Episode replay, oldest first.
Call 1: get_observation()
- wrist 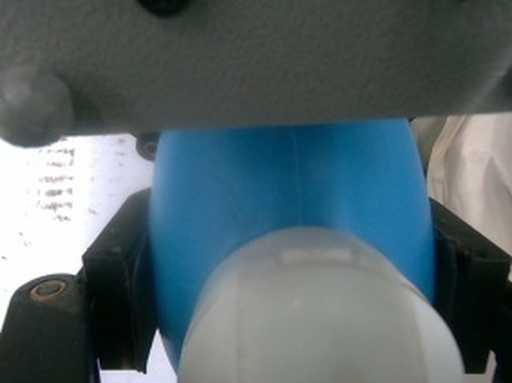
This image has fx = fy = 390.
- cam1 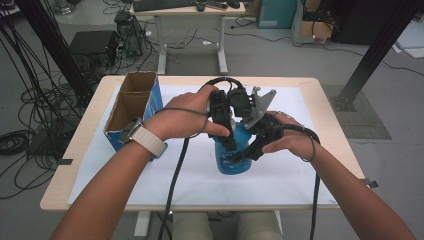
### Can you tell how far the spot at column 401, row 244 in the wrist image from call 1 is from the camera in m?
0.078

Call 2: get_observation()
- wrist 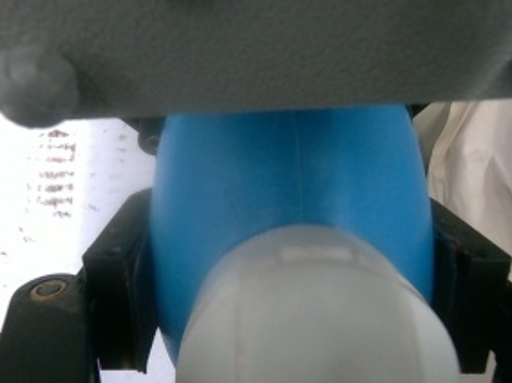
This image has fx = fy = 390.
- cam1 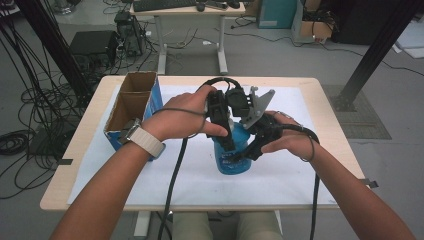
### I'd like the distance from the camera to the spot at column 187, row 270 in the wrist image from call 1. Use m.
0.074

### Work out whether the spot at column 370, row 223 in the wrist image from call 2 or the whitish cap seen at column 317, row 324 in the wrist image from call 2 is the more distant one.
spot at column 370, row 223 in the wrist image from call 2

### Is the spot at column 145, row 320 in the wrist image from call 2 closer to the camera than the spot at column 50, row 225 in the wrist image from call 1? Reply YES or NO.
YES

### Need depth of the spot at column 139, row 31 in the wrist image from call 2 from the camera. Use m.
0.054

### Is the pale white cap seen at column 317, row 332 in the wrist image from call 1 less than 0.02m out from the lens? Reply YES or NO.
NO

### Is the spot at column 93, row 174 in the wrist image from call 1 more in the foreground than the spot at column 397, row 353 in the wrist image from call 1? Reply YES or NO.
NO

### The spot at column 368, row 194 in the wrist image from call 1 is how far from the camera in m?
0.075

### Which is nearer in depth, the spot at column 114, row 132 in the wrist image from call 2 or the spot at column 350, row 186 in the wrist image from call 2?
spot at column 350, row 186 in the wrist image from call 2

